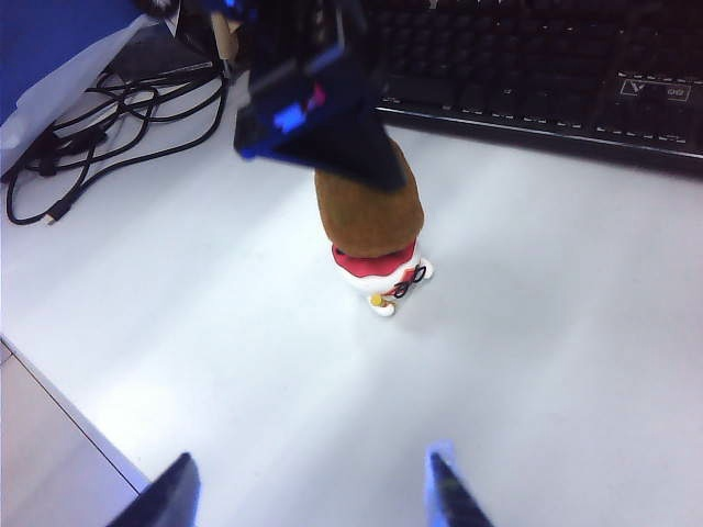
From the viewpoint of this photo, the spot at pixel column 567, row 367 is 28 centimetres away.
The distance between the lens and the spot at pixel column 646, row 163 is 35 centimetres.
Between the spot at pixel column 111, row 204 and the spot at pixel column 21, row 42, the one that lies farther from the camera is the spot at pixel column 21, row 42.
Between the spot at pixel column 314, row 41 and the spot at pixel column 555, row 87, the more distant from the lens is the spot at pixel column 555, row 87.
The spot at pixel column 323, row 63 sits 15 centimetres from the camera.
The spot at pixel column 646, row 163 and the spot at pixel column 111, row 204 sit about 43 centimetres from each other.
